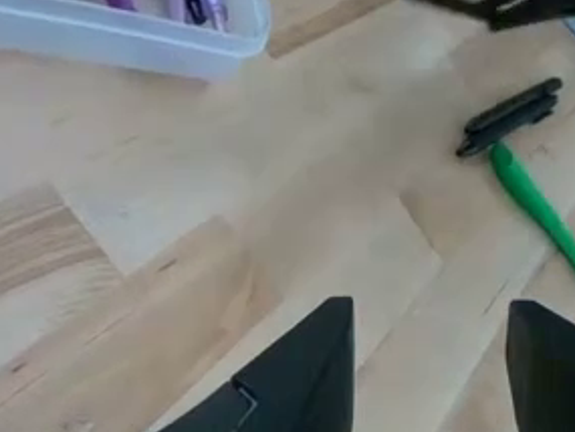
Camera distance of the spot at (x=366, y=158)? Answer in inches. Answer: Its depth is about 13.0 inches.
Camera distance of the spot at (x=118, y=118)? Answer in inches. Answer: Its depth is about 10.2 inches.
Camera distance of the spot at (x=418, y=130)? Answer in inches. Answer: Its depth is about 14.3 inches.
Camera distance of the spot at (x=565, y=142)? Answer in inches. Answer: Its depth is about 18.1 inches.
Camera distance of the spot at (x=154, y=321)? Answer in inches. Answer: Its depth is about 9.3 inches.
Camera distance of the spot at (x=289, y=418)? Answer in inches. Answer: Its depth is about 2.6 inches.
